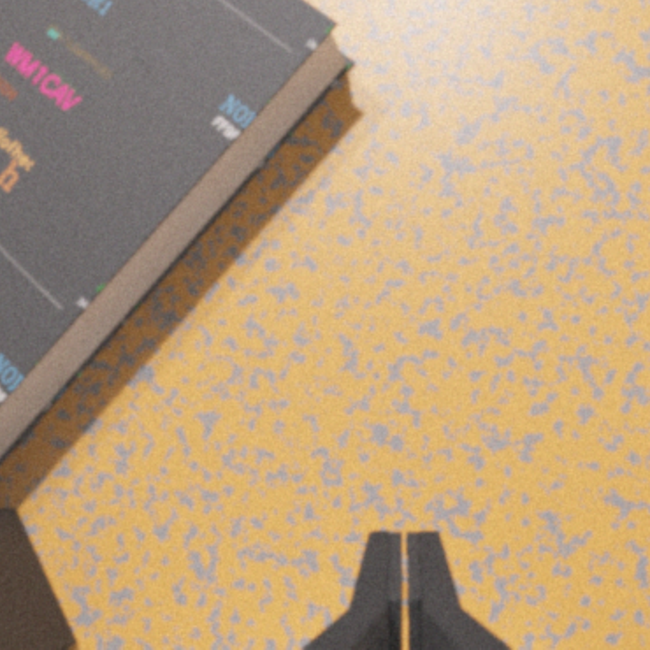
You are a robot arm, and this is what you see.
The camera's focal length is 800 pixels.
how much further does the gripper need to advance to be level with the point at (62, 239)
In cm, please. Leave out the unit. 7.0
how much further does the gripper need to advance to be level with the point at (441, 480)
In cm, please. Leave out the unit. 5.0
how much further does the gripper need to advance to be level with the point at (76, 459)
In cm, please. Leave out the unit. 7.0
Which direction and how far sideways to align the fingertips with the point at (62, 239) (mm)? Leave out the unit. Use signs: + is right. -91
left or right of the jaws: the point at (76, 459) left
